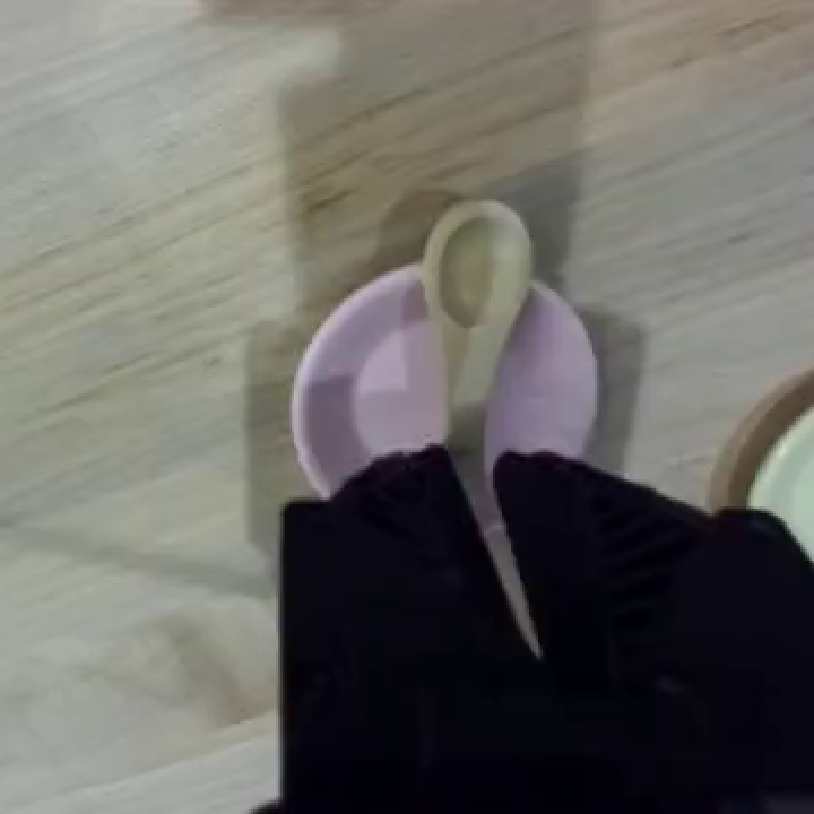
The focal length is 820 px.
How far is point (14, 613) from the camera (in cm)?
24.4
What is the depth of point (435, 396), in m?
0.219
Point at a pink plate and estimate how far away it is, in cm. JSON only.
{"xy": [367, 380], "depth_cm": 21.6}
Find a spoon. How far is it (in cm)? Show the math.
Position in the image: (478, 272)
Endpoints: (477, 202), (477, 448)
Apparent size = 448 - 202 = 246 px
Real size ≈ 6.2 cm
Distance from the camera = focal length · real size / apparent size = 820 · 6.2 / 246 = 20.7 cm
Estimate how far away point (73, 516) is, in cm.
23.2
